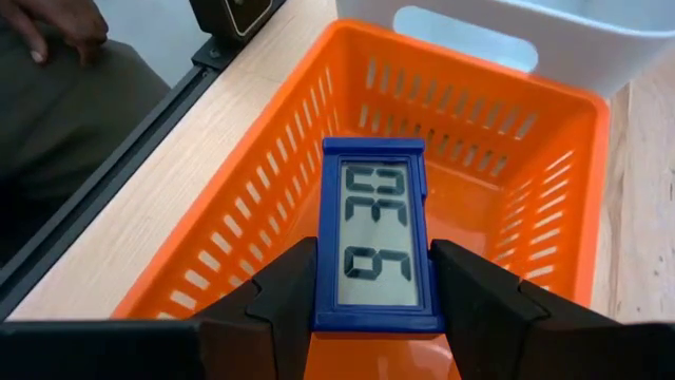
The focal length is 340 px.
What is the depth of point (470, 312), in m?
0.08
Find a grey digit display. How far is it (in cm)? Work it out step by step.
Pixel: (373, 232)
Edge pixels: (378, 163), (378, 304)
Size in the image = 304 − 163 = 141 px
True size ≈ 4.3 cm
Distance = focal length × true size ÷ size in the image = 340 × 4.3 ÷ 141 = 10.4 cm
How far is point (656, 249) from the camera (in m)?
0.15
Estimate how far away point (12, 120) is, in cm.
40.1
